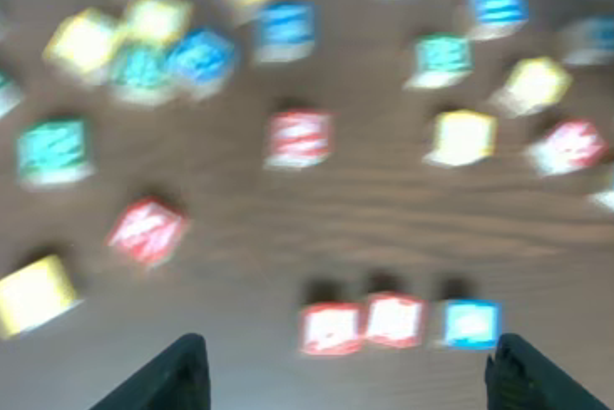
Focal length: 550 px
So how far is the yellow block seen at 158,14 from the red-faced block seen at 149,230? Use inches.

Around 6 in

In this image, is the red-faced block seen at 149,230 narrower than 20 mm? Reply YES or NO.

NO

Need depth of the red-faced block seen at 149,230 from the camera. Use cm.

Around 33 cm

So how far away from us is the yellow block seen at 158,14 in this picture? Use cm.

Around 36 cm

